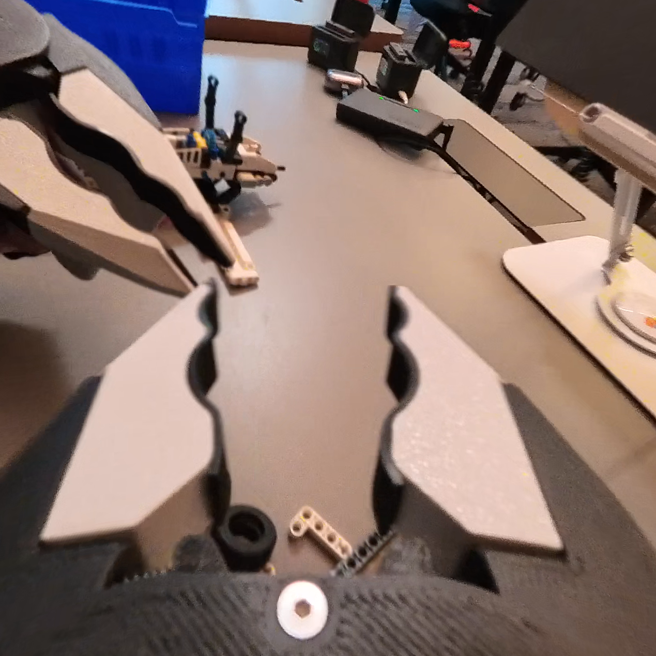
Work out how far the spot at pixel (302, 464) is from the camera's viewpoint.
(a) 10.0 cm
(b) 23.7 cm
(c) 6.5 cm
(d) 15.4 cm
(b)
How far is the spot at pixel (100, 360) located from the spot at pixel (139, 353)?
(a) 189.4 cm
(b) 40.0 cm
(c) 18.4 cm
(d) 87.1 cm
(c)
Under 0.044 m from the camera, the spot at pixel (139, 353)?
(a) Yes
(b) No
(b)
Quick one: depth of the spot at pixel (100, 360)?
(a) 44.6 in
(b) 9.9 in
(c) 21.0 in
(b)
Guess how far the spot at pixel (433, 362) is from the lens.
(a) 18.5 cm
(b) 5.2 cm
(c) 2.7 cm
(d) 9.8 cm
(d)
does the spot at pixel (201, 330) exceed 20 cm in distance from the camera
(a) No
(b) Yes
(a)
